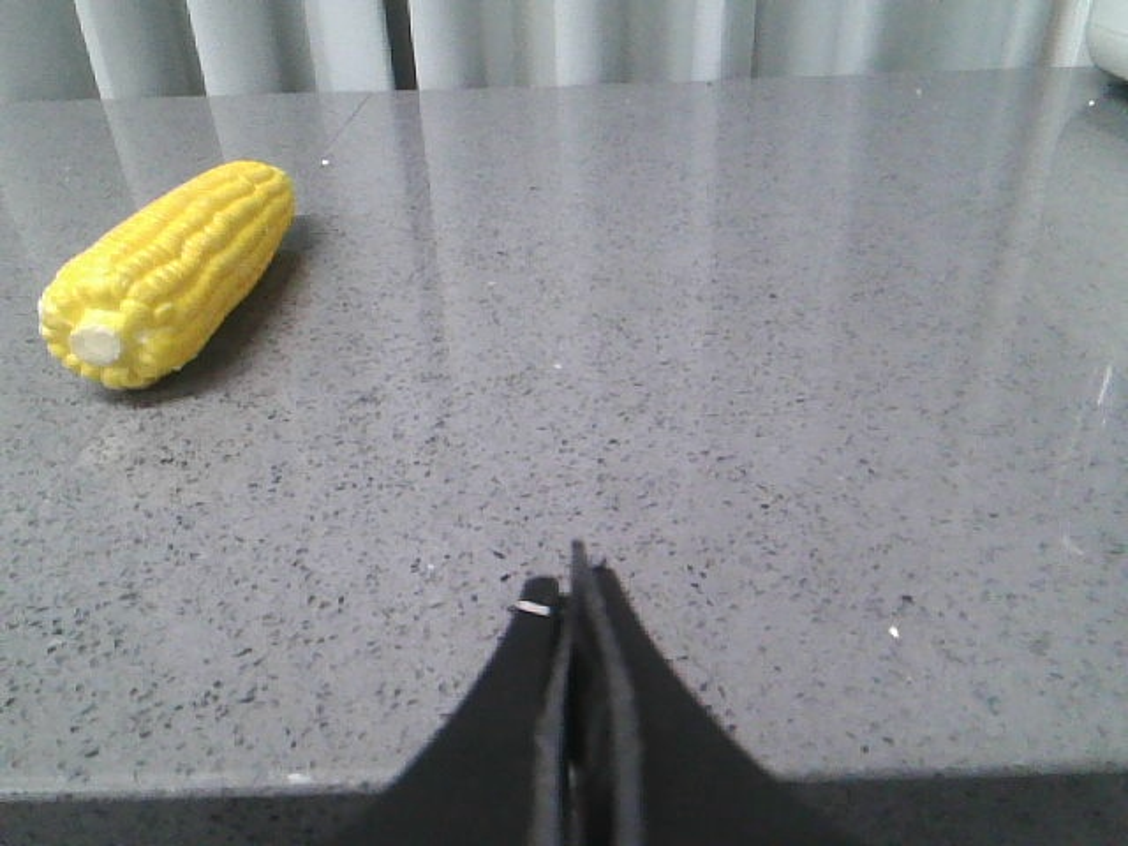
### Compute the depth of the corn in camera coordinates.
28.8 centimetres.

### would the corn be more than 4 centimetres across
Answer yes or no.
yes

